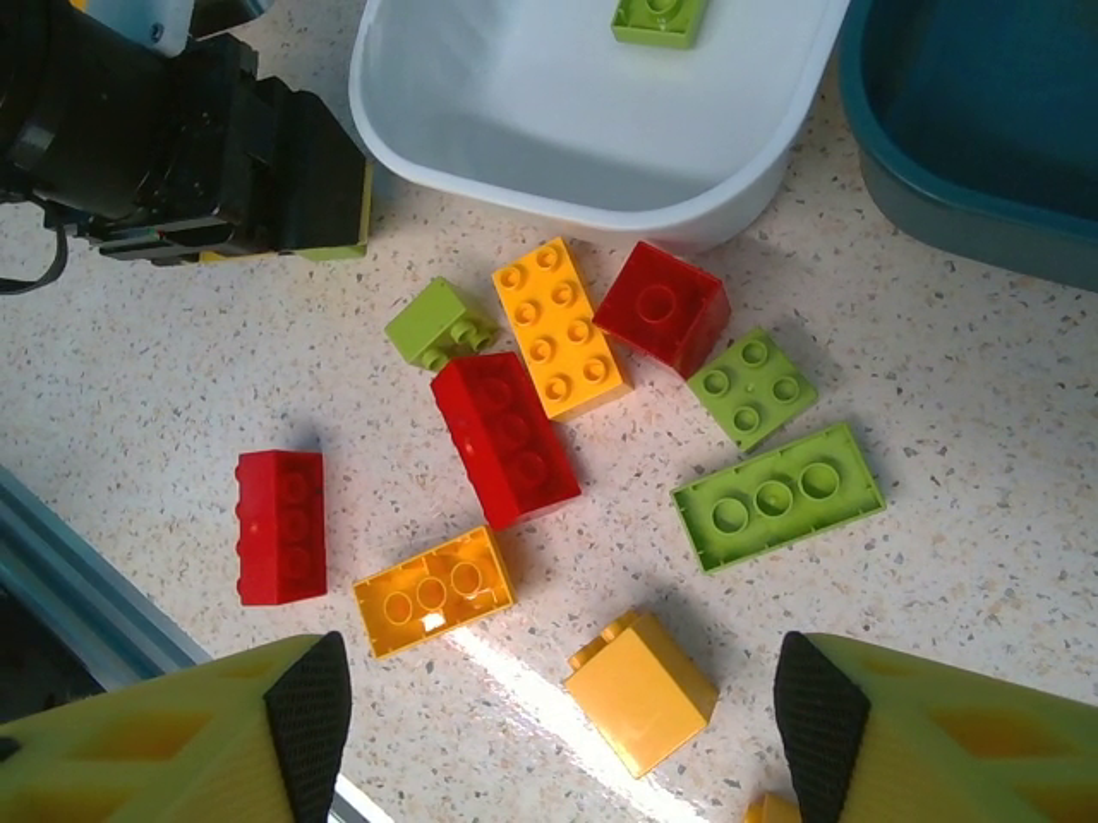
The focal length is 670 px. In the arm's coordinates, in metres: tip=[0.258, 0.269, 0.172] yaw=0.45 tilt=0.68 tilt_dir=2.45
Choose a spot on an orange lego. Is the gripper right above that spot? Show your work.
Orange lego: at (573, 367)
Where the gripper would land: (704, 575)
Error right in the image ~ -0.042 m
Error up in the image ~ 0.076 m
Image right, in the arm's axes = (cos(yaw), sin(yaw)) = (cos(0.45), sin(0.45)) = (0.900, 0.435)
Image up, in the arm's axes = (-sin(yaw), cos(yaw)) = (-0.435, 0.900)
Move = error right * image right + error up * image up = -0.042 * (0.900, 0.435) + 0.076 * (-0.435, 0.900) = (-0.071, 0.050) m
New position = tip + move = (0.258, 0.269) + (-0.071, 0.050) = (0.187, 0.319) m
Length of the move = sqrt((-0.071)**2 + 0.050**2) = 0.087 m
Lined up (within 0.02 m)? 0.087 >= 0.02, so no
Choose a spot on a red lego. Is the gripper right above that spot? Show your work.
Red lego: at (664, 307)
Where the gripper would land: (704, 575)
Error right in the image ~ -0.005 m
Error up in the image ~ 0.089 m
Image right, in the arm's axes = (cos(yaw), sin(yaw)) = (cos(0.45), sin(0.45)) = (0.900, 0.435)
Image up, in the arm's axes = (-sin(yaw), cos(yaw)) = (-0.435, 0.900)
Move = error right * image right + error up * image up = -0.005 * (0.900, 0.435) + 0.089 * (-0.435, 0.900) = (-0.043, 0.078) m
New position = tip + move = (0.258, 0.269) + (-0.043, 0.078) = (0.215, 0.347) m
Length of the move = sqrt((-0.043)**2 + 0.078**2) = 0.089 m
Lined up (within 0.02 m)? 0.089 >= 0.02, so no
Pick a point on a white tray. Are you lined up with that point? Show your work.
White tray: at (512, 103)
Where the gripper would land: (704, 575)
Error right in the image ~ -0.072 m
Error up in the image ~ 0.199 m
Image right, in the arm's axes = (cos(yaw), sin(yaw)) = (cos(0.45), sin(0.45)) = (0.900, 0.435)
Image up, in the arm's axes = (-sin(yaw), cos(yaw)) = (-0.435, 0.900)
Move = error right * image right + error up * image up = -0.072 * (0.900, 0.435) + 0.199 * (-0.435, 0.900) = (-0.151, 0.148) m
New position = tip + move = (0.258, 0.269) + (-0.151, 0.148) = (0.107, 0.417) m
Length of the move = sqrt((-0.151)**2 + 0.148**2) = 0.211 m
Lined up (within 0.02 m)? 0.211 >= 0.02, so no
